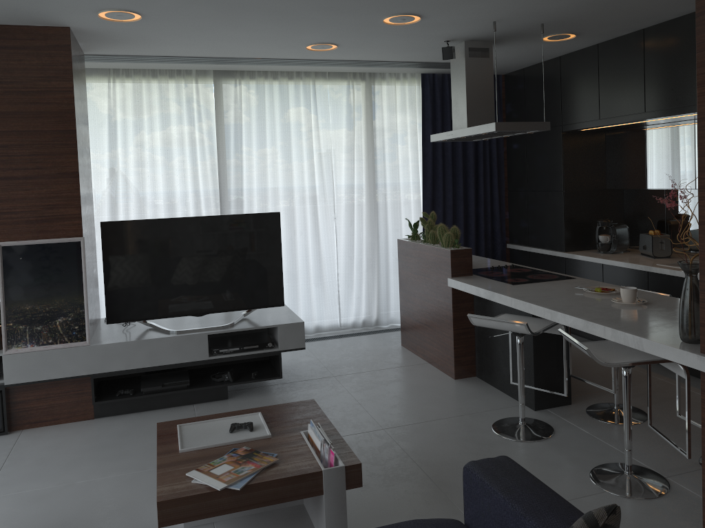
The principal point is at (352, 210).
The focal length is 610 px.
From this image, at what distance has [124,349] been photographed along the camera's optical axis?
157 inches

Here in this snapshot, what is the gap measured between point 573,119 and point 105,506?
457 cm

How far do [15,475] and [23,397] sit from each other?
0.72m

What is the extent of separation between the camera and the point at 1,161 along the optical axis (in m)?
3.78

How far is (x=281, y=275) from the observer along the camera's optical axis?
4.50m

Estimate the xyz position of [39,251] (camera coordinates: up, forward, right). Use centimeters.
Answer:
(-27, 386, -198)

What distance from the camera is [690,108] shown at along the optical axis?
4200 millimetres

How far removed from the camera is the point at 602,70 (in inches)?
197

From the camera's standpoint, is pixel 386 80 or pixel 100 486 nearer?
pixel 100 486

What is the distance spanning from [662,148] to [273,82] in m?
3.48

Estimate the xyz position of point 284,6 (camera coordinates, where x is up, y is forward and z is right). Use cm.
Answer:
(121, 362, -40)

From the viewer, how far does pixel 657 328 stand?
2.79 metres

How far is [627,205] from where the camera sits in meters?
5.73

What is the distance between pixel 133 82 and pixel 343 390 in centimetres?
324

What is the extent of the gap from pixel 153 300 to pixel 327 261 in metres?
2.11

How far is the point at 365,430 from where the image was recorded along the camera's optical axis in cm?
365

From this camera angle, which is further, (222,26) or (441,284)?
(441,284)

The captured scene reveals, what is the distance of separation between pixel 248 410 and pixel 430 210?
11.6 ft

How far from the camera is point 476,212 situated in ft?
21.2

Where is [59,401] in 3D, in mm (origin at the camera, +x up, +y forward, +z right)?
(-1243, 3929, -1893)

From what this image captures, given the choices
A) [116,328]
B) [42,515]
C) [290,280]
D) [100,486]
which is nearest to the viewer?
[42,515]

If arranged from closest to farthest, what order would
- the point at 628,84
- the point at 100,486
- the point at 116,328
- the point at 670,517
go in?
the point at 670,517
the point at 100,486
the point at 116,328
the point at 628,84

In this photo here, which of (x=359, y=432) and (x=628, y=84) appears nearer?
(x=359, y=432)
